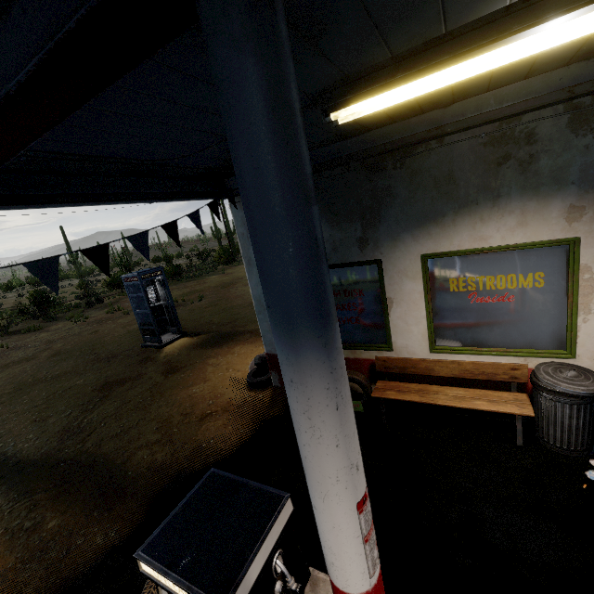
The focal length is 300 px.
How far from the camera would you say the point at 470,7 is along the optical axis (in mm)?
1672

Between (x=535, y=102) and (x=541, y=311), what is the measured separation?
97.4 inches

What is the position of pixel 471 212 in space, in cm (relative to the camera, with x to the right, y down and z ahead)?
(229, -111, 389)

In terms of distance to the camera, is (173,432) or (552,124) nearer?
(552,124)

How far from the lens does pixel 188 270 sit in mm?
34906

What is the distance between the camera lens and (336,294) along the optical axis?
524 centimetres

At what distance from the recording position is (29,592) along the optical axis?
11.0 feet

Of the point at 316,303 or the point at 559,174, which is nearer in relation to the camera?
the point at 316,303

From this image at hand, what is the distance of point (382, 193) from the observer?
14.2ft

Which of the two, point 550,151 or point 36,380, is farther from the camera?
point 36,380

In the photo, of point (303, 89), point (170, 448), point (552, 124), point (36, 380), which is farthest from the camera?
point (36, 380)

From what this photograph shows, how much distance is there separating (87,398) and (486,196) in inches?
379

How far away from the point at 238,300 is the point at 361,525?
48.3 feet

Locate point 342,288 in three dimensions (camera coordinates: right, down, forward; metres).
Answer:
(0.78, -0.15, 5.15)

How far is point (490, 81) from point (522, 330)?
3.08 m

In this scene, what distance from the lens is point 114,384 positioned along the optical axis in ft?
27.1

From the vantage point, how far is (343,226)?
4.75 m

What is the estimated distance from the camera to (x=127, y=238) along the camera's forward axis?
358cm

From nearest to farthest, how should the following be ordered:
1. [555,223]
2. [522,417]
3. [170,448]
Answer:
[555,223] → [522,417] → [170,448]

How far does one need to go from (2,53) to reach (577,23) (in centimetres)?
287

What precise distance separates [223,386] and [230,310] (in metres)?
7.17

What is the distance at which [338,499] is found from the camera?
1.30 meters

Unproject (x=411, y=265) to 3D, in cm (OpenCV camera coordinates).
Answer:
(172, -47, 445)
